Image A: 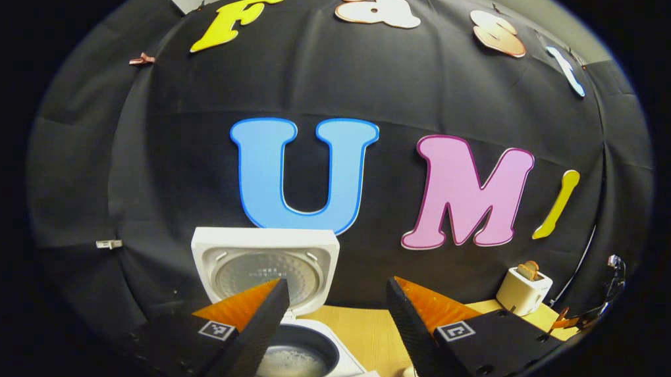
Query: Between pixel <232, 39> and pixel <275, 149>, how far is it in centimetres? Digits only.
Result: 42.8
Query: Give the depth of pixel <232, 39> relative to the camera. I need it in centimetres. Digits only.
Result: 41.2
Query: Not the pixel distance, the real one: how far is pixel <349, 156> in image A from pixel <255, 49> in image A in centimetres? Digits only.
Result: 41.9
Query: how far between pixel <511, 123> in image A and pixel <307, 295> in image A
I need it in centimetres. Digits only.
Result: 67.2
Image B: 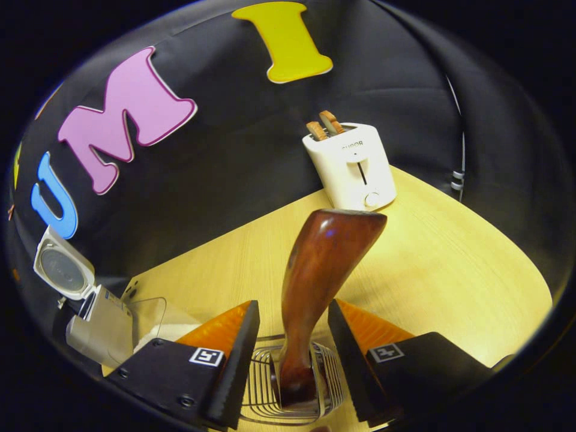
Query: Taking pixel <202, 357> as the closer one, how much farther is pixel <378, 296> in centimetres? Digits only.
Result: 13.9
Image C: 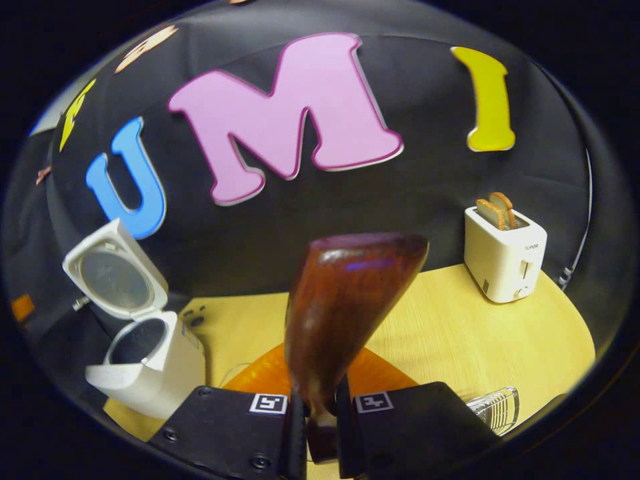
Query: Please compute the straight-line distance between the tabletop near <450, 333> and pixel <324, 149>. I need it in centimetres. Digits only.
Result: 42.9
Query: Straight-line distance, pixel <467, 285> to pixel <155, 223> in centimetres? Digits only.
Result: 75.9
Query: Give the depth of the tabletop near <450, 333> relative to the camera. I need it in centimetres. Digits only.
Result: 30.6
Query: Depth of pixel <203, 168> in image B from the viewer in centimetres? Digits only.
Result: 40.1
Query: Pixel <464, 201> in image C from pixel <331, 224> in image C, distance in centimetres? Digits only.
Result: 30.8
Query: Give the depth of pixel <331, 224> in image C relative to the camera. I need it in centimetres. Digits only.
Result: 43.2
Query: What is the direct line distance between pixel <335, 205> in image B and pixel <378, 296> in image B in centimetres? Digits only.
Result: 19.8
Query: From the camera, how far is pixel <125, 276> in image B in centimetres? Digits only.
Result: 58.2
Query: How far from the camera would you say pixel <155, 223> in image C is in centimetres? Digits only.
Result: 40.7
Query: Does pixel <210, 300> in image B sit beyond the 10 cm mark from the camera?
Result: Yes
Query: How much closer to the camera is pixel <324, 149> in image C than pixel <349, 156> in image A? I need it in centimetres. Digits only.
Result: 11.7
